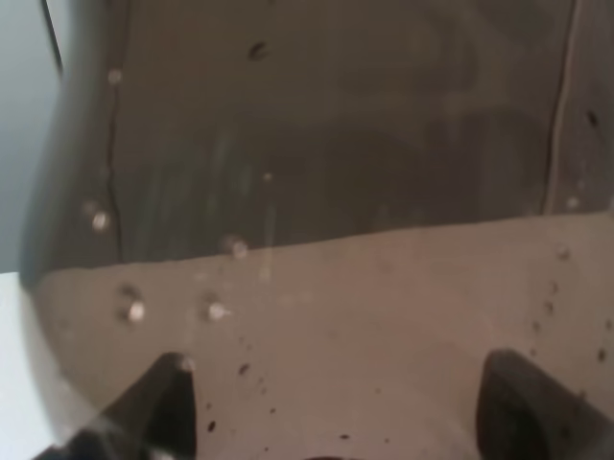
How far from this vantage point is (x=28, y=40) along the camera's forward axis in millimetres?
354

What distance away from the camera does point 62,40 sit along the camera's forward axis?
35.5 cm

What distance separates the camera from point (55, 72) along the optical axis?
1.199 ft
